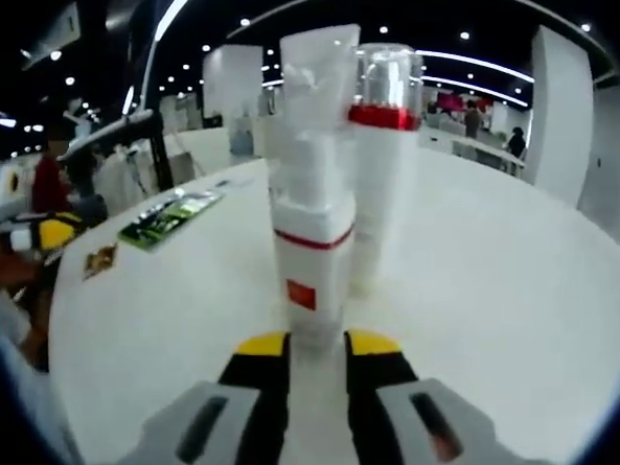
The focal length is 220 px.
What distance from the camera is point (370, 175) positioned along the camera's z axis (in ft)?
0.36

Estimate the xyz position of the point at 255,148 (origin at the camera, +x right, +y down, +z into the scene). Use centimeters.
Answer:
(-97.5, -149.1, 363.4)

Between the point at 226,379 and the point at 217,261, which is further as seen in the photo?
the point at 217,261

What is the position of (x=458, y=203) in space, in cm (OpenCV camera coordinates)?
(25.4, -5.2, 31.2)

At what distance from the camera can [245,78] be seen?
11.141ft

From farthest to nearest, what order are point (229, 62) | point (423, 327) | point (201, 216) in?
point (229, 62) > point (201, 216) > point (423, 327)

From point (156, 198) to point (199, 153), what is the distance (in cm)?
166.8

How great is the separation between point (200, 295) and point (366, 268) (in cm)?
13.6

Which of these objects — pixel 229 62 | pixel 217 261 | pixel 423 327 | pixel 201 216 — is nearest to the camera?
pixel 423 327

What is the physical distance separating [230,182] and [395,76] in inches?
14.67

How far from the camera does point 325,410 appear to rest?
90mm

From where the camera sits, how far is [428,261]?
7.57 inches

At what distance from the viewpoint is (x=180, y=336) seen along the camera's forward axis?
0.13 metres

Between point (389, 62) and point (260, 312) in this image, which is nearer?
point (389, 62)

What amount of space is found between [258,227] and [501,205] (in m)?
0.46

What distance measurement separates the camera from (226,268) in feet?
0.64

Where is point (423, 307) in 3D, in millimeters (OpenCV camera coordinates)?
(88, 58, 147)

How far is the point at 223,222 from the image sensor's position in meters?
0.27

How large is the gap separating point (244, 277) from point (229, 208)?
151 mm

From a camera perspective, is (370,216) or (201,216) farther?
(201,216)

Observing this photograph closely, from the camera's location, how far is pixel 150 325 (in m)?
0.13

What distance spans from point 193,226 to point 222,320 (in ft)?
0.54

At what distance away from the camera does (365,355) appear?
83 mm
